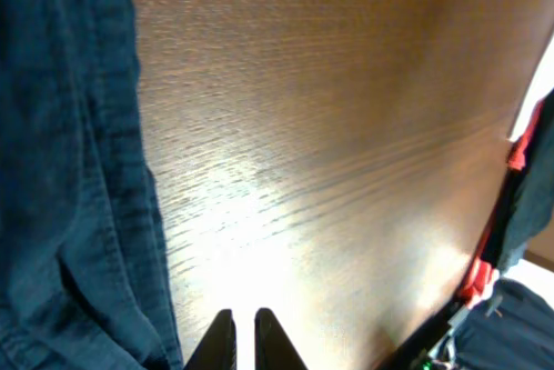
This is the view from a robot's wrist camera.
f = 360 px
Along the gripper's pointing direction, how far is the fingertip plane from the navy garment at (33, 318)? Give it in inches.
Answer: 1.2
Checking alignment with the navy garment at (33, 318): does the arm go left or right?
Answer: left
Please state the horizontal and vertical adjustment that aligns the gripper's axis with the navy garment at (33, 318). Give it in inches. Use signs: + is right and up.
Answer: -3.2, -1.1
